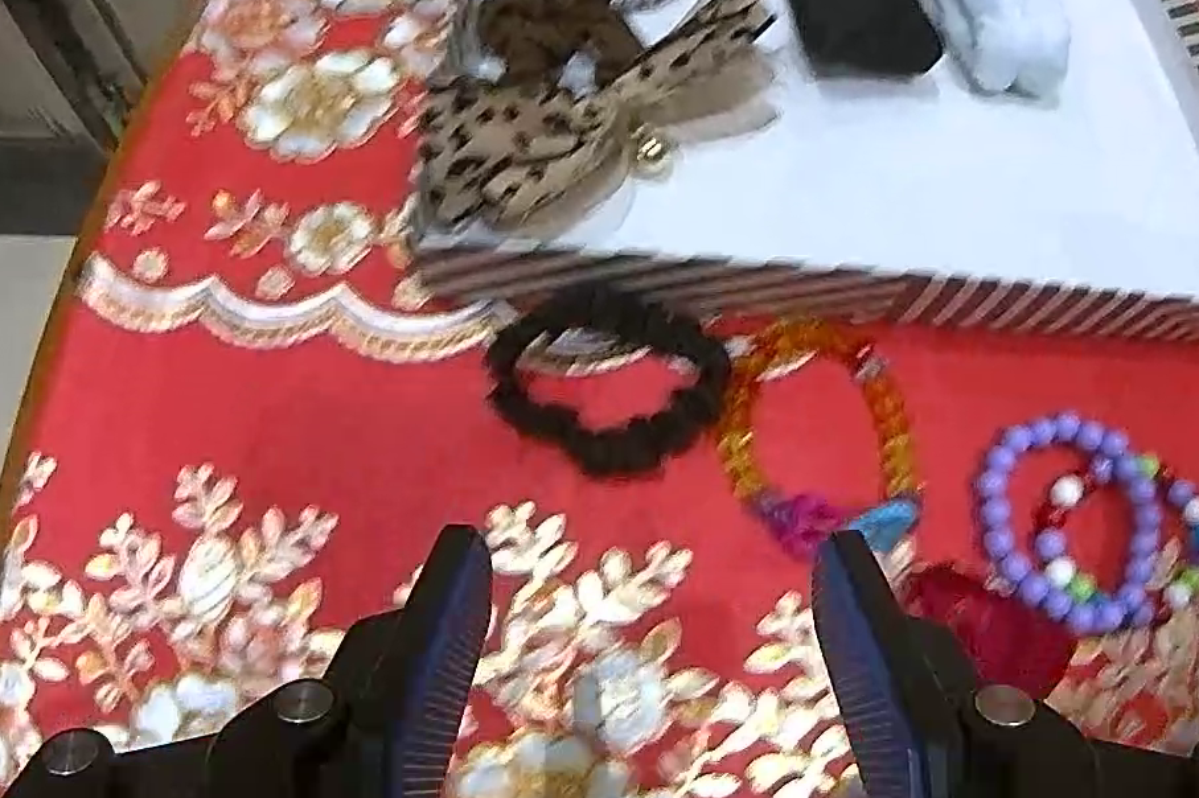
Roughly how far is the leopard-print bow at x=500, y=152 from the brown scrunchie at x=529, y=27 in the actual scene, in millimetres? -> About 74 mm, straight-line.
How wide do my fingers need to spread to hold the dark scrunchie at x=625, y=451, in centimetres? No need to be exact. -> 6 cm wide.
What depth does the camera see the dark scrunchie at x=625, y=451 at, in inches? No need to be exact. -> The depth is 9 in.
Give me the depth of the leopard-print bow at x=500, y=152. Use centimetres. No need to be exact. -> Estimated at 24 cm.
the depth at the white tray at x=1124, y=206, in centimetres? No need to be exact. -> Looks like 29 cm.
